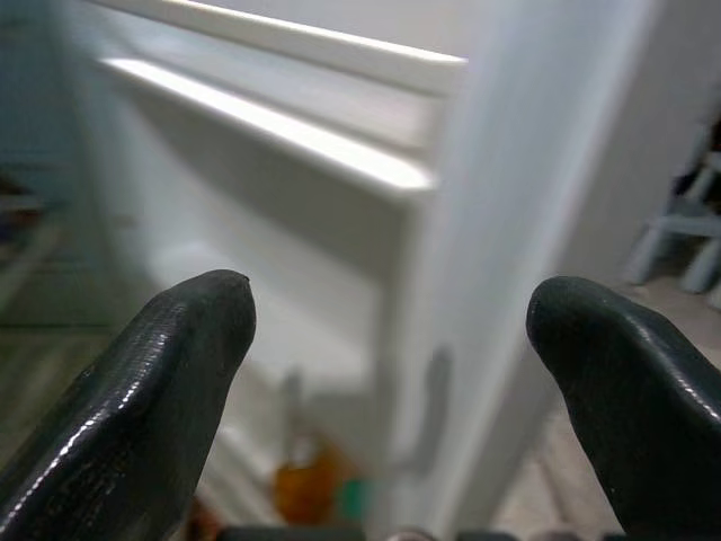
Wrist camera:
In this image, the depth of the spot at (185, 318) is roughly 7 centimetres.
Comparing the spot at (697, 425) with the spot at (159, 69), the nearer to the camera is the spot at (697, 425).
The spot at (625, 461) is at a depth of 7 centimetres.
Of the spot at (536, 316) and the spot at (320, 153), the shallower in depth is the spot at (536, 316).
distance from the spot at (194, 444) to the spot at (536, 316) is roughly 7 centimetres
